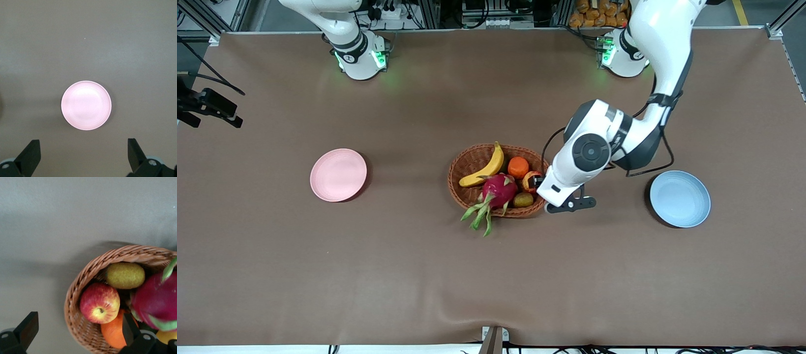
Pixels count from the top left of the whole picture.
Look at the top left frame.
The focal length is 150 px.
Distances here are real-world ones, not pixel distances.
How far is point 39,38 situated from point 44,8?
4.49 inches

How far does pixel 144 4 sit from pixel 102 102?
407 mm

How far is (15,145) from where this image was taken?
640 mm

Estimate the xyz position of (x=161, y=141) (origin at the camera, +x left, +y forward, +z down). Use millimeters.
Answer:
(-300, 595, 215)

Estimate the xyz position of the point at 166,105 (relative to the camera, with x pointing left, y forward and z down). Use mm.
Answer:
(-313, 581, 69)

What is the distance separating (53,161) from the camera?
2.083 ft

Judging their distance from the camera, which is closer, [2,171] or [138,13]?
[2,171]

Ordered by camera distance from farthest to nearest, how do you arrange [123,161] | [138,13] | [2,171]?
[123,161] > [138,13] > [2,171]

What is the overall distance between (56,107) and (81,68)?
0.624 feet

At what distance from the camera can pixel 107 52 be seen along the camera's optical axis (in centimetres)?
57.9

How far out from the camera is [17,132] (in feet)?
2.081

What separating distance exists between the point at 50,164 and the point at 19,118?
0.770 ft

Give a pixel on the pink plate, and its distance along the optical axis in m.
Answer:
(85, 105), 0.599 m

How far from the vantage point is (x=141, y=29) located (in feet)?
1.841

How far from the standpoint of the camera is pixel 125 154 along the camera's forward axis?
2.004ft

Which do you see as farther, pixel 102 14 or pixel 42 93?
pixel 42 93

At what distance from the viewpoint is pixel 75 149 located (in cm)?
62.4

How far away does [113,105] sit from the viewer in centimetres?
59.6
